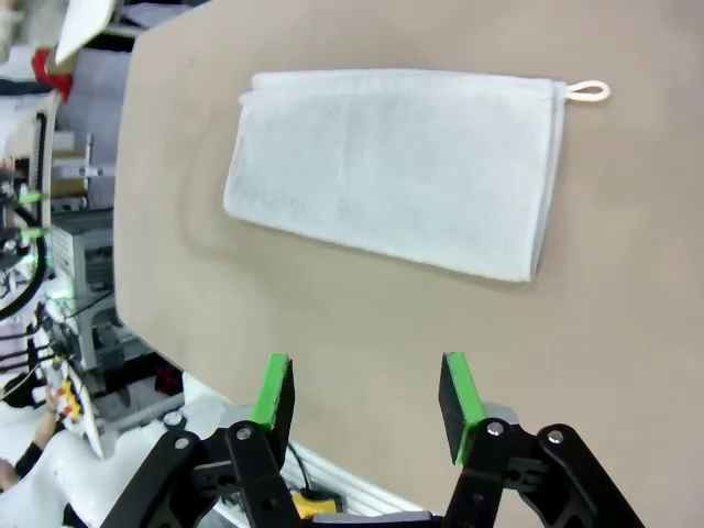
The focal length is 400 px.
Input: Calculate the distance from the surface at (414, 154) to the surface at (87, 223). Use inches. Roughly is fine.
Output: roughly 66 inches
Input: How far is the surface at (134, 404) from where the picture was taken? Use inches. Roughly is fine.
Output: Looks like 110 inches.
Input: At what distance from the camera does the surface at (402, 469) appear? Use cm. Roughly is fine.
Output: It's roughly 40 centimetres from the lens.
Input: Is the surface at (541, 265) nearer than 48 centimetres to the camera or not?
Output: Yep
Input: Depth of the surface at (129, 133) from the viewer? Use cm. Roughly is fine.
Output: About 65 centimetres.
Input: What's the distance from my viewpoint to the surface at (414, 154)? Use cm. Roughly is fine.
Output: Around 35 centimetres.
